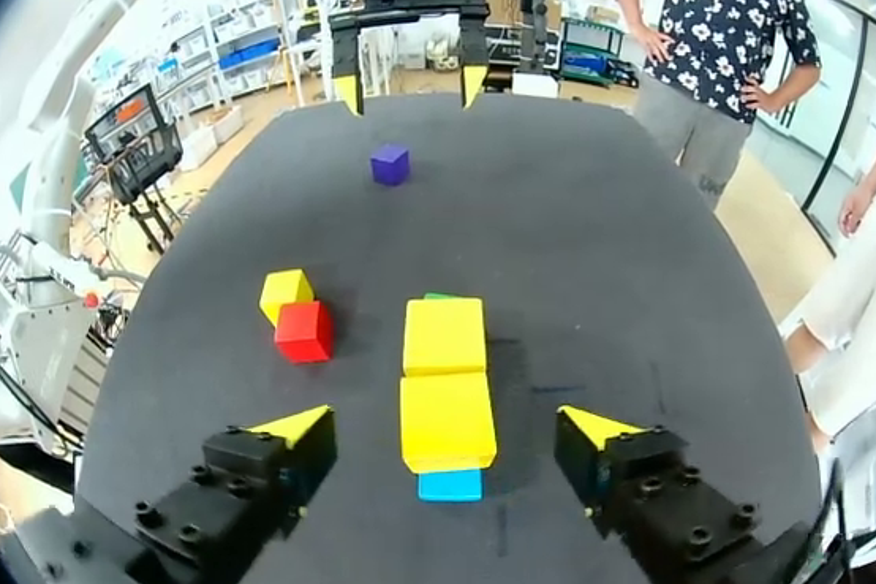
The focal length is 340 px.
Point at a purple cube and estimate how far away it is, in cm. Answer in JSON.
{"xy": [389, 163], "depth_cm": 31.9}
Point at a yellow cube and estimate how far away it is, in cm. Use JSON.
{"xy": [449, 436], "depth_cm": 10.0}
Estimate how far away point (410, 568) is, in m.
0.13
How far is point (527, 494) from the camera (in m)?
0.16
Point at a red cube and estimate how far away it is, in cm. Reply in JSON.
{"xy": [301, 329], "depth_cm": 19.5}
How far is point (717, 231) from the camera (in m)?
0.30
